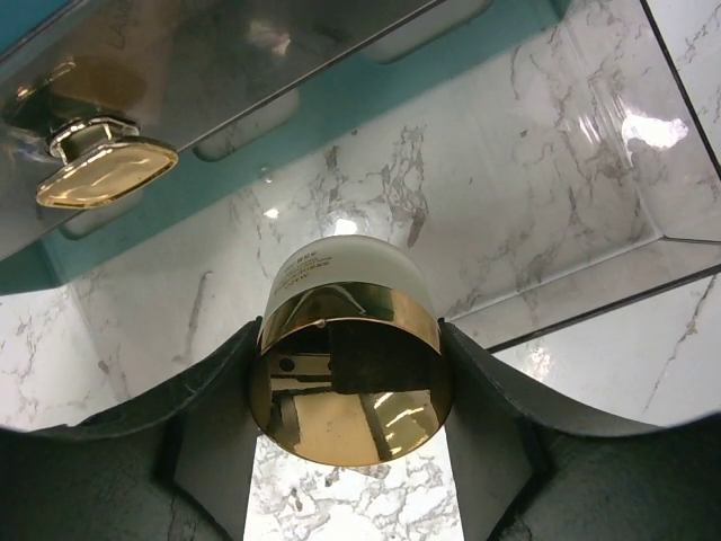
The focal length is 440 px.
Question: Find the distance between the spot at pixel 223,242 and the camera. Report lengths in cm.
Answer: As far as I can tell, the spot at pixel 223,242 is 25.7cm from the camera.

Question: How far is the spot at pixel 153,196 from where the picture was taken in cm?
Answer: The estimated depth of the spot at pixel 153,196 from the camera is 26.1cm.

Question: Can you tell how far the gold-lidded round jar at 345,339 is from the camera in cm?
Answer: From where the picture was taken, the gold-lidded round jar at 345,339 is about 11.0cm away.

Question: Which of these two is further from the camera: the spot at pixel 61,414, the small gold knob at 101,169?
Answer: Looking at the spot at pixel 61,414 and the small gold knob at 101,169, the one further back is the spot at pixel 61,414.

